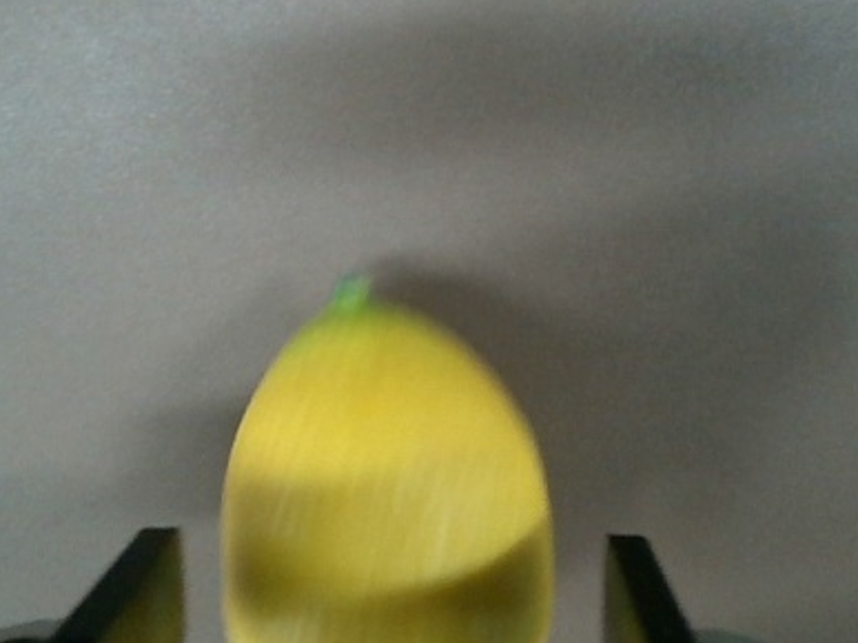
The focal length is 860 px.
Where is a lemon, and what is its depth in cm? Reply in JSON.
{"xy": [389, 533], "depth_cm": 14.2}
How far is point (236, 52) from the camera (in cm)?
18.4
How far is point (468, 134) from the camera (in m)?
0.191
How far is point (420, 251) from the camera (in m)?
0.195
